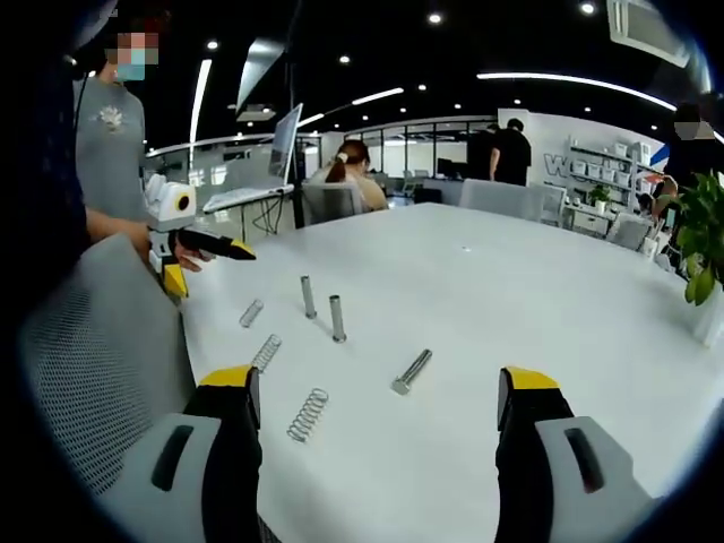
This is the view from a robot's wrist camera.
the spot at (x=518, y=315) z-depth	0.294 metres
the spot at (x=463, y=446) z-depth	0.137 metres
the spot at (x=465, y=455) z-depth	0.129 metres
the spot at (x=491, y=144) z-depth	2.361 metres
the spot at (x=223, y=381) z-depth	0.079 metres
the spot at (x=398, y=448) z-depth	0.143 metres
